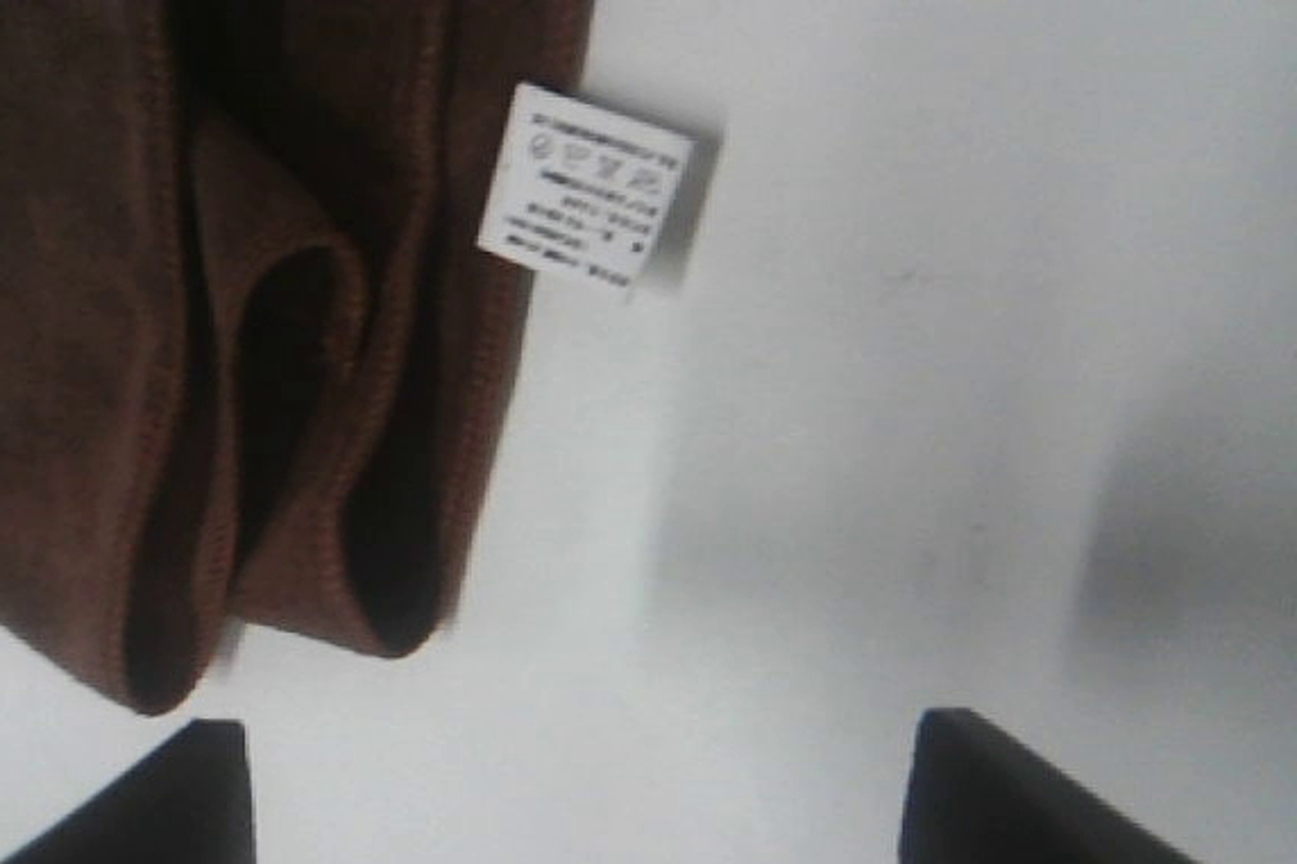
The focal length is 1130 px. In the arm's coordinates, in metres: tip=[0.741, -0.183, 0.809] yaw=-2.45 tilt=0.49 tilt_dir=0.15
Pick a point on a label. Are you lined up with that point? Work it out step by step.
Label: at (588, 175)
Spot straight below the gripper: (744, 648)
Error right in the picture ≈ -0.024 m
Error up in the picture ≈ 0.074 m
Picture right, in the arm's axes = (cos(yaw), sin(yaw)) = (cos(-2.45), sin(-2.45)) = (-0.770, -0.638)
Picture up, in the arm's axes = (-sin(yaw), cos(yaw)) = (0.638, -0.770)
Move = error right × picture right + error up × picture up = -0.024 × (-0.770, -0.638) + 0.074 × (0.638, -0.770) = (0.066, -0.042) m
Target = tip + move = (0.741, -0.183) + (0.066, -0.042) = (0.807, -0.225) m
Distance to move = √(0.066² + (-0.042)²) = 0.078 m
Lined up (within 0.02 m)? 0.078 ≥ 0.02, so no
